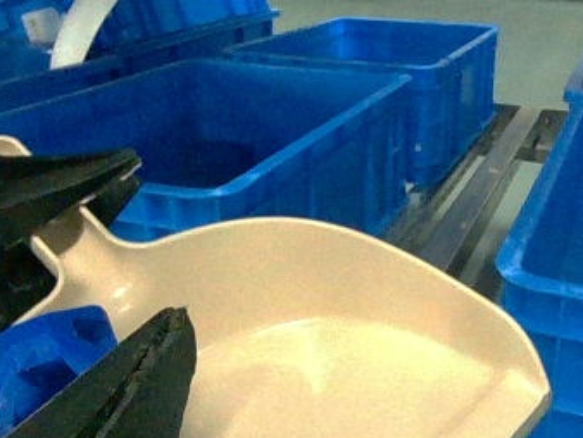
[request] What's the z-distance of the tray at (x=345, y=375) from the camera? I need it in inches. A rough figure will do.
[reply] It's roughly 13 in from the lens.
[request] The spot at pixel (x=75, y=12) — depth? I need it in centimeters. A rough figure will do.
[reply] Roughly 96 cm from the viewpoint.
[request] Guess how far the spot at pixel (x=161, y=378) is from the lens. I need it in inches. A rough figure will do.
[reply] Its depth is about 4 in.
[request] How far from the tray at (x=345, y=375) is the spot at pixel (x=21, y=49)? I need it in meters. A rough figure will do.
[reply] Straight line: 0.88 m.
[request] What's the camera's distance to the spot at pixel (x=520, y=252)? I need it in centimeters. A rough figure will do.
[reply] 39 cm, roughly.
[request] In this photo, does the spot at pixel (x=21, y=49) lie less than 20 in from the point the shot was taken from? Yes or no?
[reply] No
